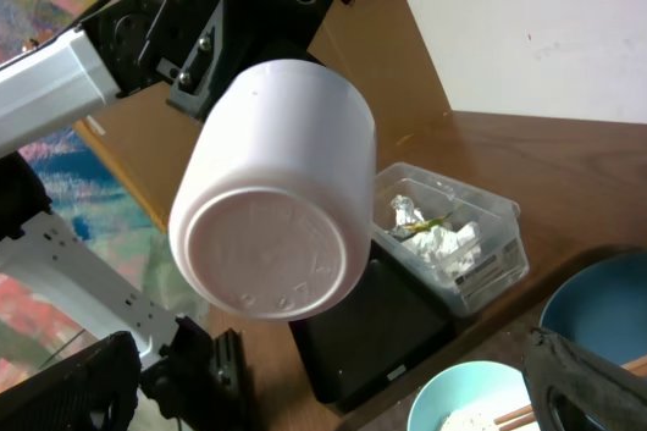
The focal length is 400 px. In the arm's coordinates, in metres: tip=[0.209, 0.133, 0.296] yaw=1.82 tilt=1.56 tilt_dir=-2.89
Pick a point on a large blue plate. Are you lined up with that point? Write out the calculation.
Large blue plate: at (614, 307)
Going straight down, the gripper lands: below the picture
Gap right in the picture ≈ 0.158 m
Gap up in the picture ≈ 0.231 m
Picture right, in the arm's axes = (cos(yaw), sin(yaw)) = (cos(1.82), sin(1.82)) = (-0.247, 0.969)
Picture up, in the arm's axes = (-sin(yaw), cos(yaw)) = (-0.969, -0.247)
Move = gap right · picture right + gap up · picture up = 0.158 · (-0.247, 0.969) + 0.231 · (-0.969, -0.247) = (-0.263, 0.096) m
New position = tip + move = (0.209, 0.133) + (-0.263, 0.096) = (-0.054, 0.229) m
Distance to move = √((-0.263)² + 0.096²) = 0.280 m
Lined up (within 0.02 m)? 0.280 ≥ 0.02, so no
